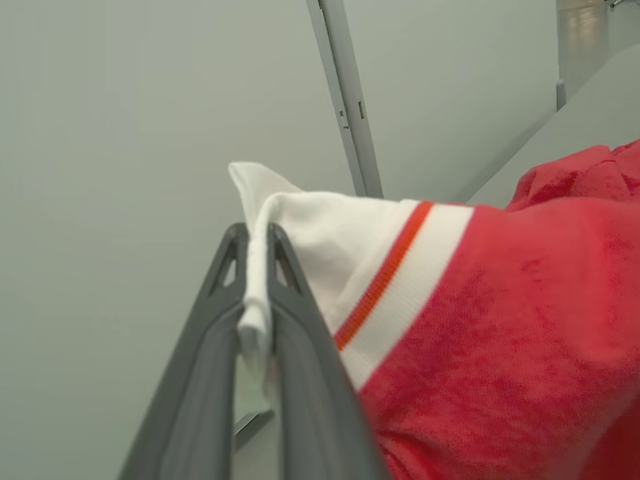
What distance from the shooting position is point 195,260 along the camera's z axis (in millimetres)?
589

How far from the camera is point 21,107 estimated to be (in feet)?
1.234

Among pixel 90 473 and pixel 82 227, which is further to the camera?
pixel 90 473

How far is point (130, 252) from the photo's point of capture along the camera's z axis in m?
0.513

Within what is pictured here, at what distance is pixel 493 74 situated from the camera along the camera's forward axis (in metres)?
1.082

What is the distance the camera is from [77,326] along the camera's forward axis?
1.577 feet

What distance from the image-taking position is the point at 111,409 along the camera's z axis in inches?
21.19

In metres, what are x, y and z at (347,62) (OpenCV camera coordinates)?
(0.052, -0.335, 0.745)

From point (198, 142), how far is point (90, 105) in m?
0.161

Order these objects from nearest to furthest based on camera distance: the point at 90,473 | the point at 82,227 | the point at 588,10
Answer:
the point at 82,227 → the point at 90,473 → the point at 588,10

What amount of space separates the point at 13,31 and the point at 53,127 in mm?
109

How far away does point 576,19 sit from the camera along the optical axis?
3179 millimetres

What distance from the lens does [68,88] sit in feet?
1.334

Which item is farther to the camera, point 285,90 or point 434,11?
point 434,11

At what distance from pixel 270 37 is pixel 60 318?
518mm

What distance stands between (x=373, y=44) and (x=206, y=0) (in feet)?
1.199

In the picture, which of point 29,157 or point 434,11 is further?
point 434,11

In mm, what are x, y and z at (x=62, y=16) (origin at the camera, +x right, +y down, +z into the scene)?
(-290, -256, 383)

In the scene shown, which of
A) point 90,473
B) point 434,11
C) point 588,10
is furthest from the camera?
point 588,10

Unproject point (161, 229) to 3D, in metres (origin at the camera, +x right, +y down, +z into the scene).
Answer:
(-0.228, -0.015, 0.540)

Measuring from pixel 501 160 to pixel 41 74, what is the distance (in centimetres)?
115.9

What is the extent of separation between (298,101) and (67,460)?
0.657 m

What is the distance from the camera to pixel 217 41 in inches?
21.06
